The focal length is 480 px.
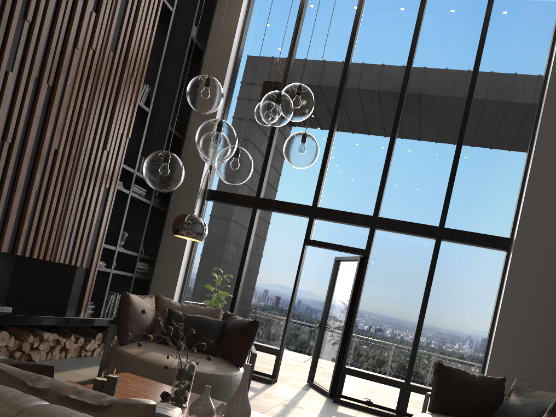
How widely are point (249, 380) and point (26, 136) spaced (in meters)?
3.10

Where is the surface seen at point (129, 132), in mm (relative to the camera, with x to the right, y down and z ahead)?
(-1758, -885, 5883)

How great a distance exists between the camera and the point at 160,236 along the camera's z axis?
7.10m

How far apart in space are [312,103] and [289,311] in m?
4.04

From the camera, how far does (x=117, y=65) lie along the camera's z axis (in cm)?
560

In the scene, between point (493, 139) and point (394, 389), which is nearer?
point (394, 389)

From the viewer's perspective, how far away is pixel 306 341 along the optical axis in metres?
11.0

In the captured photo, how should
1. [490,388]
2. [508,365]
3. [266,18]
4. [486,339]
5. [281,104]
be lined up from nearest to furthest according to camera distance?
[281,104] < [490,388] < [508,365] < [486,339] < [266,18]

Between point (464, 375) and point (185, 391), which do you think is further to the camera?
point (464, 375)

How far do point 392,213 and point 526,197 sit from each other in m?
1.61

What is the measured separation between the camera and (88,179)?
209 inches

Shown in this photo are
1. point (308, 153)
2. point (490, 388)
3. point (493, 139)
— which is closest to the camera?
point (308, 153)

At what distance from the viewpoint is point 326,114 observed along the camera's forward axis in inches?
282

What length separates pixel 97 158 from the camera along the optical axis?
5408 mm

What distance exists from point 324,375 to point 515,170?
12.1ft

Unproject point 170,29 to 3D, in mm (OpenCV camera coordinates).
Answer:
(-1409, -2309, 6731)

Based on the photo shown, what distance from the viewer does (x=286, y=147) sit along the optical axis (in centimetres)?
321

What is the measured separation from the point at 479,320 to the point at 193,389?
12.4 ft

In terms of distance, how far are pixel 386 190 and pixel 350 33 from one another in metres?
2.38

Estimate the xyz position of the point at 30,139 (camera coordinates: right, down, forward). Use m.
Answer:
(-2.26, -0.62, 4.52)

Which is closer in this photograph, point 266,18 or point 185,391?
point 185,391

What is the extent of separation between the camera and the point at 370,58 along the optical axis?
23.5ft

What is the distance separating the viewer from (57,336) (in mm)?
4924
